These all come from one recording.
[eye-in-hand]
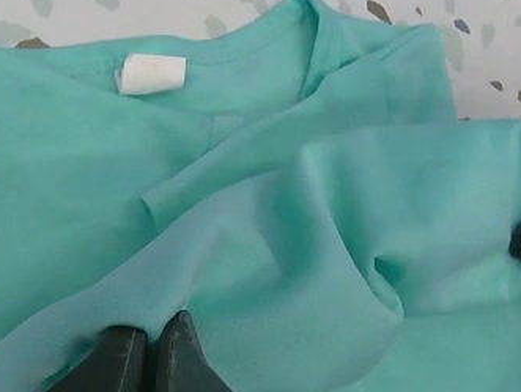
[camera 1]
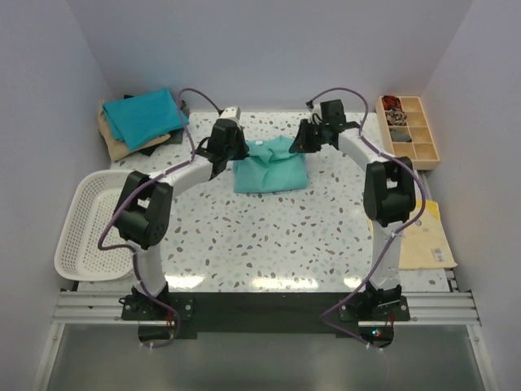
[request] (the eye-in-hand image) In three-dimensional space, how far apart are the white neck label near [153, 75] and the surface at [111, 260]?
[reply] That's roughly 7.8 cm.
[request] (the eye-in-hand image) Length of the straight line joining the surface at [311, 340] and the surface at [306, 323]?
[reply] roughly 0.6 cm
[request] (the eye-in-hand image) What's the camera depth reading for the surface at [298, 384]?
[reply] About 17.3 cm.
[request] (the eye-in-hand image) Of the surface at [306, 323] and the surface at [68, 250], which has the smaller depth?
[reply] The surface at [306, 323] is in front.
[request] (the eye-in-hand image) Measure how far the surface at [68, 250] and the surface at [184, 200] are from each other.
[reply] Roughly 5.0 cm.
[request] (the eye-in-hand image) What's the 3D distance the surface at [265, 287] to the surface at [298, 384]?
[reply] Estimated: 3.2 cm.
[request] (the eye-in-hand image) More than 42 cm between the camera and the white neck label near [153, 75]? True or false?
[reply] False.
